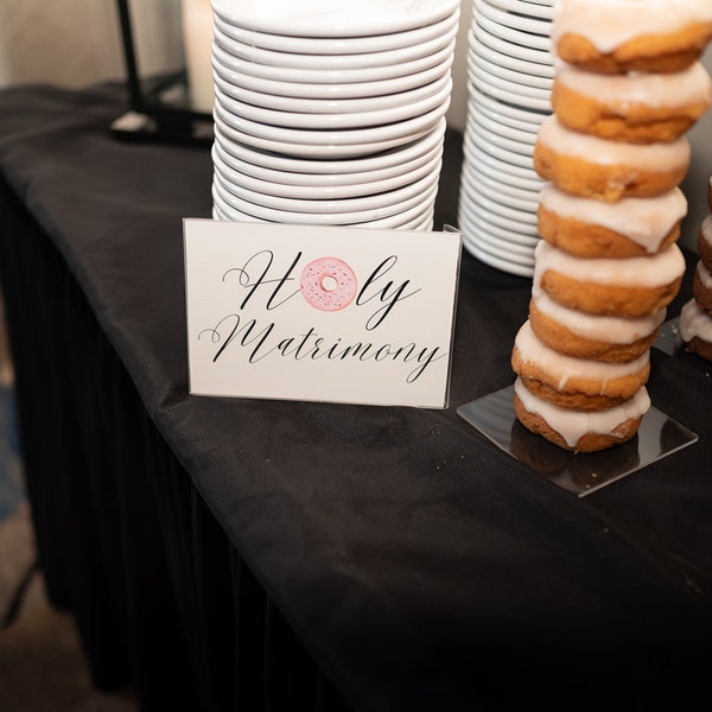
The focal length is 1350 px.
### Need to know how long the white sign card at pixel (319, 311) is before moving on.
close to 0.181 metres

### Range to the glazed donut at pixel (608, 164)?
Depth: 0.787 metres.

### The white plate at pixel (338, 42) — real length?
close to 0.159 metres

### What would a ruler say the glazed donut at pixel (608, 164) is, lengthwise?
About 0.091 metres.

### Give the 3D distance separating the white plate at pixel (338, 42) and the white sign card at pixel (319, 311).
Just about 0.178 metres.

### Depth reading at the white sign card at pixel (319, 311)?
0.912 metres or so.

